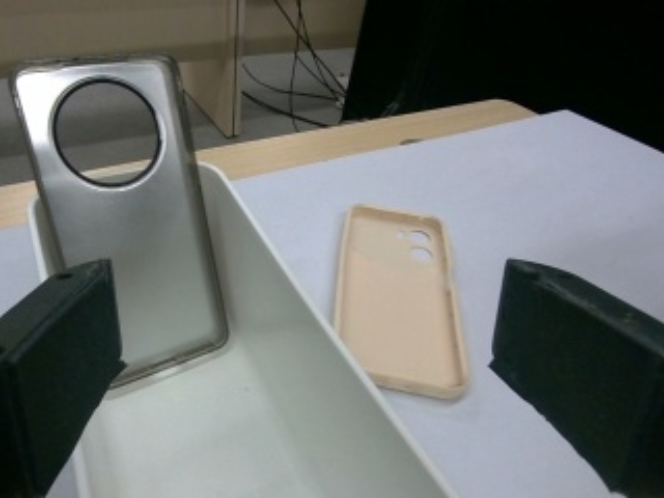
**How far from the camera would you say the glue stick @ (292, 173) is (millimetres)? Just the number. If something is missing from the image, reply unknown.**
unknown

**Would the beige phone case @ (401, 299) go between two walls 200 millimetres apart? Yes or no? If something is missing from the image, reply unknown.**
Yes.

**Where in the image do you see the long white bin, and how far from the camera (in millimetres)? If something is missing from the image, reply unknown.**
(299, 360), 196 millimetres

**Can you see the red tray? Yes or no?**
No.

